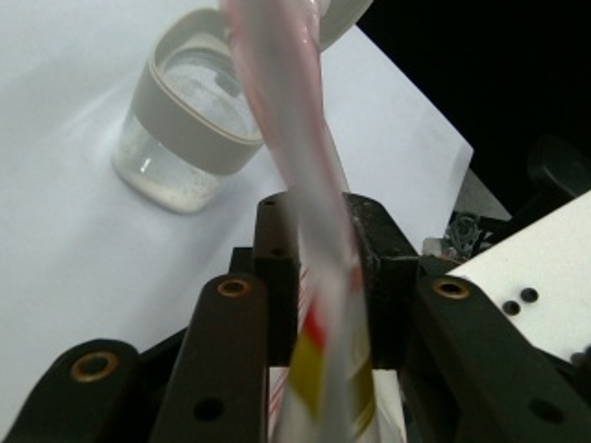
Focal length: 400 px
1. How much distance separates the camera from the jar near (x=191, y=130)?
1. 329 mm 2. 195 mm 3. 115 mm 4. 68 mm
2
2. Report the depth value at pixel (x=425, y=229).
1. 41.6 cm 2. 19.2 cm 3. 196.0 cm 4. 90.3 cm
1
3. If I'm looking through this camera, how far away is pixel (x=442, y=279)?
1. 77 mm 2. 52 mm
1
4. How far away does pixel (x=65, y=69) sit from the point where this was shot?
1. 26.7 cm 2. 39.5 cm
1
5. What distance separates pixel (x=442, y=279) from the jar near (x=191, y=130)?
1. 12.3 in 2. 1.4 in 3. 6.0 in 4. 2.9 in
3
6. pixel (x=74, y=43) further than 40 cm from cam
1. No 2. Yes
1
